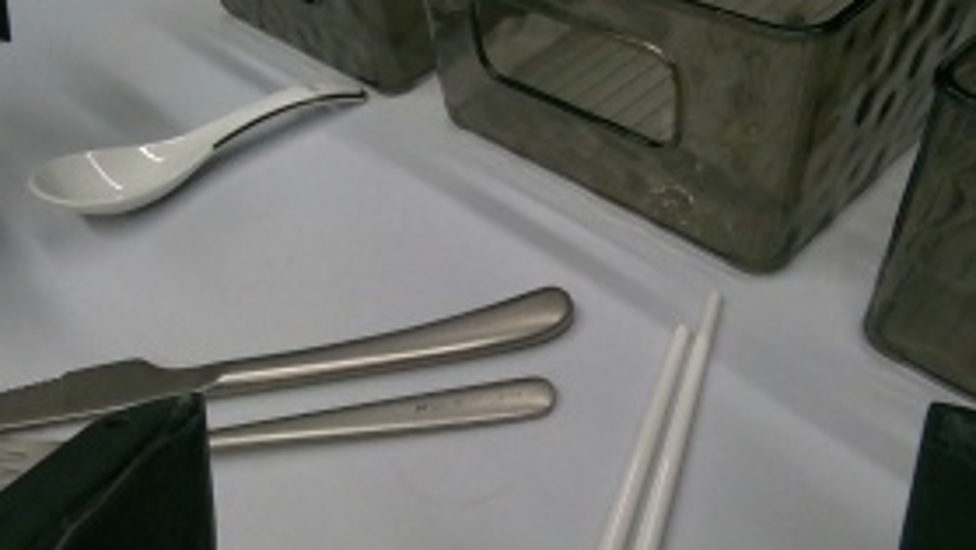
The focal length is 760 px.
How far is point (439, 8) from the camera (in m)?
0.258
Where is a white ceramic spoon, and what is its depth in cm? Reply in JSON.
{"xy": [99, 183], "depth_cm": 29.6}
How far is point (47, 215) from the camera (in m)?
0.312
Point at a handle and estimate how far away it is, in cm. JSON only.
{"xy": [526, 320], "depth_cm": 22.5}
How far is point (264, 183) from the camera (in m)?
0.298
